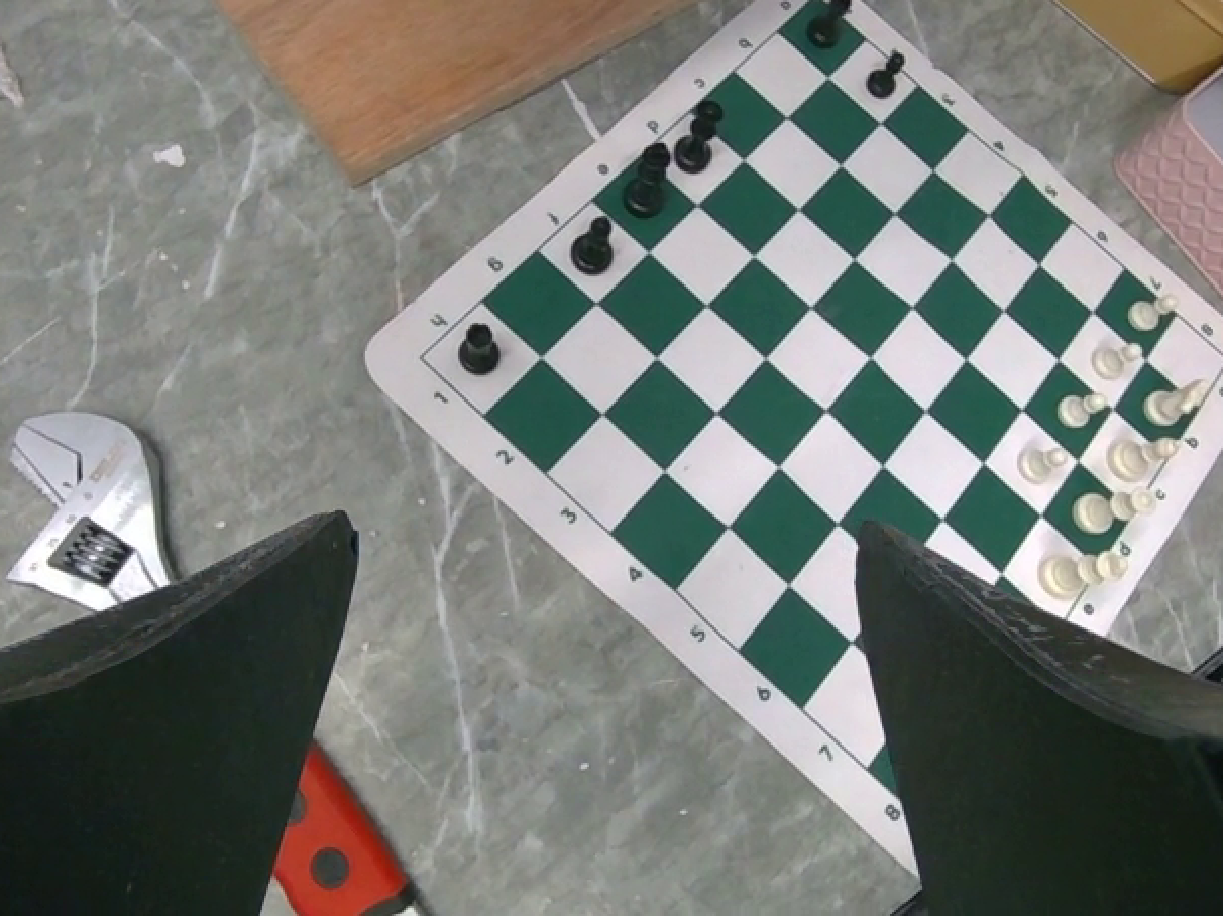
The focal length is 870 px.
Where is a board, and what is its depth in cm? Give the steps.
Position in the image: (798, 380)
Endpoints: (583, 155), (1104, 629)
Apparent size = √((1104 - 583)² + (629 - 155)²) = 704 px
True size ≈ 33.2 cm
Distance from the camera = focal length · true size / apparent size = 870 · 33.2 / 704 = 41.0 cm
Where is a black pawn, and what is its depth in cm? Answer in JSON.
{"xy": [707, 113], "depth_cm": 39.4}
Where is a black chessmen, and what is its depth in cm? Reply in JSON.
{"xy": [642, 194], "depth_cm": 40.5}
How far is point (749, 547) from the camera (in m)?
0.38
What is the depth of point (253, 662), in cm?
11.1
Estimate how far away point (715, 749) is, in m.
0.36
